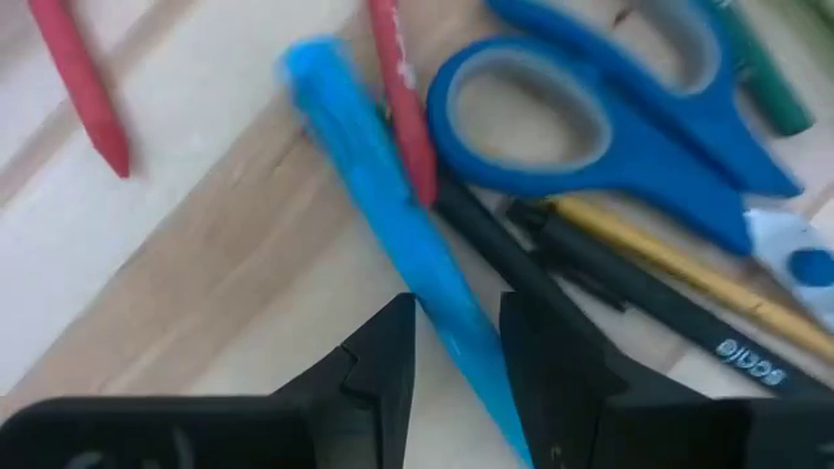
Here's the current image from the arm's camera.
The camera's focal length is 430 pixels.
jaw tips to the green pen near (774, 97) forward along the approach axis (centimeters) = 2.3
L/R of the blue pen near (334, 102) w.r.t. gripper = left
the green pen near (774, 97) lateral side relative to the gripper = right
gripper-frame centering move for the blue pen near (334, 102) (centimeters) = left: 3.1, then up: 5.0
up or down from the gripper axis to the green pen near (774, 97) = up
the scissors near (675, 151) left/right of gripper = right
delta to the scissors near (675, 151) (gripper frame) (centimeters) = right: 5.6, then up: 3.8, then forward: 1.3
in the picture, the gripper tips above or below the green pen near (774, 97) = below
